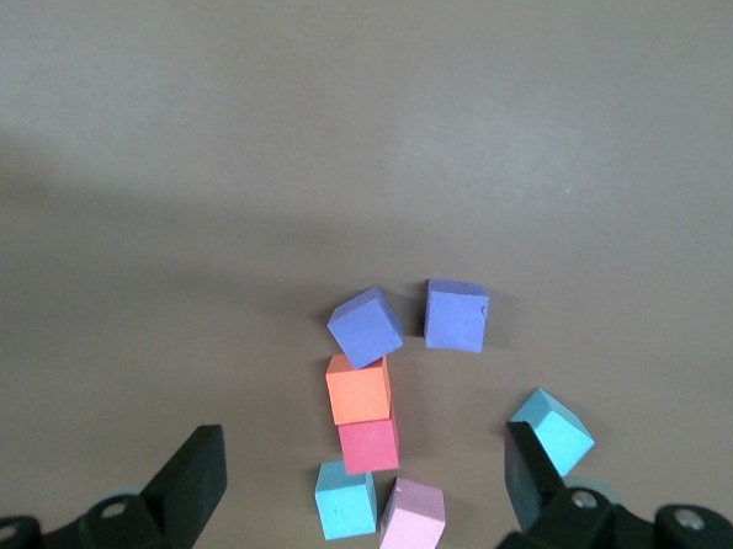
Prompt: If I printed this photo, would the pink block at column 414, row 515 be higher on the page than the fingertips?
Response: No.

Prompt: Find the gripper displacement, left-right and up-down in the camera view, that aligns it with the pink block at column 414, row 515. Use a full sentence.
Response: To face the pink block at column 414, row 515 head-on, the hand should translate 3.3 cm to the right and 27.2 cm down.

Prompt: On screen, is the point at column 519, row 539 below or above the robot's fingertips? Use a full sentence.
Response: In the image, the point at column 519, row 539 is below the robot's fingertips.

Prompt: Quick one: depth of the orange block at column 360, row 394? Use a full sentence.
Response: The camera sees the orange block at column 360, row 394 at a depth of 50.8 cm.

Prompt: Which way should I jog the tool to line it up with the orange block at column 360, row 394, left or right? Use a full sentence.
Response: Relative to the end effector, the orange block at column 360, row 394 falls on the left.

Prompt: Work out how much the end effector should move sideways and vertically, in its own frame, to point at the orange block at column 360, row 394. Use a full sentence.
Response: To line the gripper up with the orange block at column 360, row 394 in its own frame, it should move 2.5 cm to the left and 12.8 cm down.

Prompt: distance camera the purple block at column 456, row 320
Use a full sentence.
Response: In this image, the depth of the purple block at column 456, row 320 is roughly 49.1 cm.

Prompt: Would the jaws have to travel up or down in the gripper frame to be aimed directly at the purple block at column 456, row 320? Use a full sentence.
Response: In the gripper's frame, the vertical direction toward the purple block at column 456, row 320 is down.

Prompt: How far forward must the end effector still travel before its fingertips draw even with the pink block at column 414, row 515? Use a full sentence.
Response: The along-axis distance from the fingertips to the pink block at column 414, row 515 works out to 33.7 cm.

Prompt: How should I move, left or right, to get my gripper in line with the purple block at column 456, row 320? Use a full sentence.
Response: The lateral correction needed for the purple block at column 456, row 320 is to the right.

